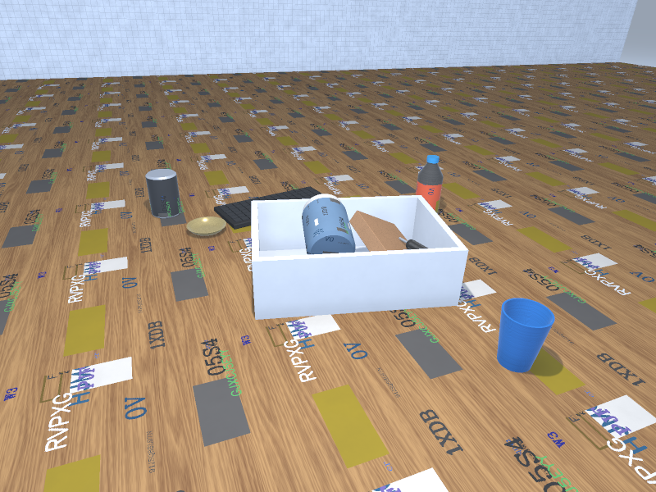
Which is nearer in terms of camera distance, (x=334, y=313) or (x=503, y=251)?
(x=334, y=313)

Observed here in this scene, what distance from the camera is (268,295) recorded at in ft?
2.627

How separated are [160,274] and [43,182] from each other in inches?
28.02

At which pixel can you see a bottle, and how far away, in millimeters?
[430,182], 1163 millimeters

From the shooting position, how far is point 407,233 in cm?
107.1

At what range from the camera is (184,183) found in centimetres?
140.2

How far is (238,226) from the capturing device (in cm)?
113.4

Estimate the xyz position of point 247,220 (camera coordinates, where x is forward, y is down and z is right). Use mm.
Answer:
(1151, -64, -202)

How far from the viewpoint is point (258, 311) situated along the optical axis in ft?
2.667

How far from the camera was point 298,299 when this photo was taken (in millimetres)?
814

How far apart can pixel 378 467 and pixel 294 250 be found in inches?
22.02

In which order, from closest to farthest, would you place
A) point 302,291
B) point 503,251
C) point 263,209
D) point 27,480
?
point 27,480
point 302,291
point 263,209
point 503,251

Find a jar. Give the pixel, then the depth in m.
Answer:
(326, 226), 0.807 m

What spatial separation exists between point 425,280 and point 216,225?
21.90 inches

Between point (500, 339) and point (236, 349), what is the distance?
1.378 ft

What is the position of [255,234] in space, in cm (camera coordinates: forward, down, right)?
(85.2, -2.2, -13.4)

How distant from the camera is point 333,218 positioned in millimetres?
826

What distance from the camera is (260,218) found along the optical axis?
998mm

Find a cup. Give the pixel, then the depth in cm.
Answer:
(521,337), 68.1 cm

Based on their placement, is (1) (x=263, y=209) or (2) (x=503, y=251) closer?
(1) (x=263, y=209)

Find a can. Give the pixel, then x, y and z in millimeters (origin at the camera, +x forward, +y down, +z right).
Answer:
(163,193), at (1145, -131, -408)
